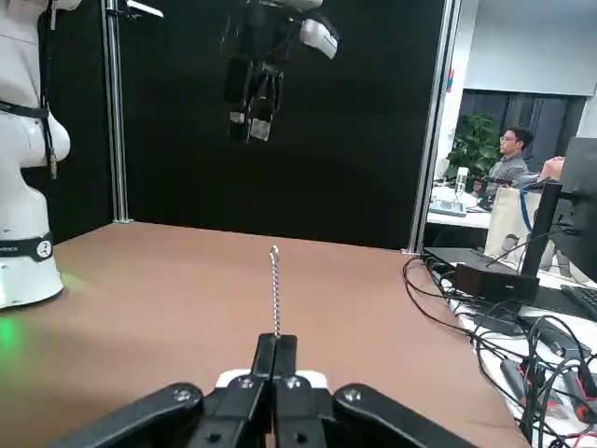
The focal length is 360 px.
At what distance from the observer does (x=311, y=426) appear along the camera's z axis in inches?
3.21

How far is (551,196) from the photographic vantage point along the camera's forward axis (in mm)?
1039

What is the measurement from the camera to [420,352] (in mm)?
736

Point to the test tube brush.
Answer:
(274, 291)

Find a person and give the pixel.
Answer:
[508, 160]

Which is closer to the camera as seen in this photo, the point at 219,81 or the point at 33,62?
the point at 33,62

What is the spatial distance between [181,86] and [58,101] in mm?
405

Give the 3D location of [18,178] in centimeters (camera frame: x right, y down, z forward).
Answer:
(-57.2, -9.5, 72.8)

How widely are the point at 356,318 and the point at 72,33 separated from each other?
1226 mm

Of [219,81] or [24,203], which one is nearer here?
[24,203]

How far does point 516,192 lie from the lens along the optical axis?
1.409m

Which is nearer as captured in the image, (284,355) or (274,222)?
(284,355)

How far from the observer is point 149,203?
57.68 inches

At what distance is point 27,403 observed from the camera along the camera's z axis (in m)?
0.521

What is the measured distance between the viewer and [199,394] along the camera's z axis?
0.105m

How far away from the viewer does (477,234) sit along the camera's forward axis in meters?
1.980

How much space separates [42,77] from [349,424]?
35.99 inches

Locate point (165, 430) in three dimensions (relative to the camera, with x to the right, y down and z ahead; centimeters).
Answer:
(-3.5, 5.4, 9.4)

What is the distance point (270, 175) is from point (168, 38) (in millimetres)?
611
